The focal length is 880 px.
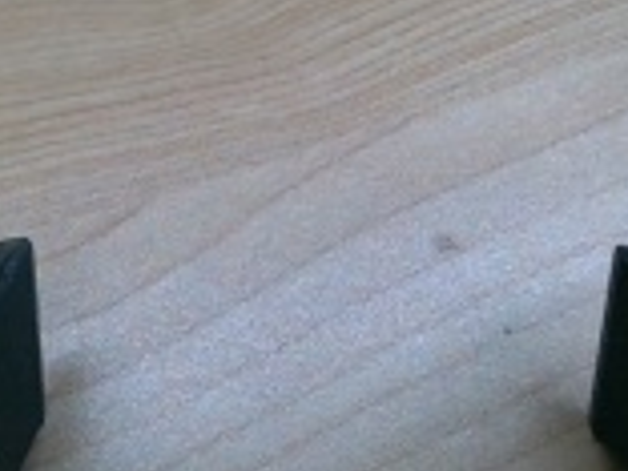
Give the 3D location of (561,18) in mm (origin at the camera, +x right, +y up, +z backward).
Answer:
(40, 35, -146)

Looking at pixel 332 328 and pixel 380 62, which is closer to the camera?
pixel 332 328

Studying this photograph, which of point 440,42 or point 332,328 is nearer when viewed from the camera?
point 332,328

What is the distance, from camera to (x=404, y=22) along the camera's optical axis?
14.3cm

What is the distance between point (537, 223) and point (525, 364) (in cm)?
2.2

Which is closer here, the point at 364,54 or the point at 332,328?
the point at 332,328

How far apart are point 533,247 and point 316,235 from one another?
0.030m

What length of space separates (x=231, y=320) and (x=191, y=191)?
2.1 cm

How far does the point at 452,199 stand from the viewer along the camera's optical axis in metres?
0.127

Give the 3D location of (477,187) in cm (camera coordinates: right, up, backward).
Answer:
(2.3, 0.7, -12.8)

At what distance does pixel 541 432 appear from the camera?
0.111 meters

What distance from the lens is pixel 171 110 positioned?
5.13 inches

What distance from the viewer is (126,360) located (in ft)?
0.362

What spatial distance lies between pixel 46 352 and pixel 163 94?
0.044 metres

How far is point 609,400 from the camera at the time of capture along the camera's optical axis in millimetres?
101

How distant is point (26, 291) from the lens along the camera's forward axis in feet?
0.285

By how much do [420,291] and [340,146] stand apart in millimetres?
26

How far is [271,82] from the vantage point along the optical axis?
0.135 m

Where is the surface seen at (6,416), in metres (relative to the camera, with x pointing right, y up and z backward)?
(-0.030, -0.017, -0.081)

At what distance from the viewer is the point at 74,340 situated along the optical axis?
0.365 feet
